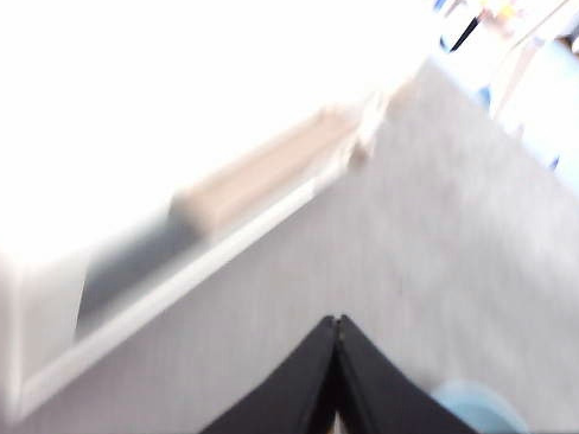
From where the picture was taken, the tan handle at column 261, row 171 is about 29.9 cm away.
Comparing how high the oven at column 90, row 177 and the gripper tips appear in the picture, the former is higher.
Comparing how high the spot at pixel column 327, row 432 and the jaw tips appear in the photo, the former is lower.
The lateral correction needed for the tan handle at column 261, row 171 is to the left.
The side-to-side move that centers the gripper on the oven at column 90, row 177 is 10.8 cm left.
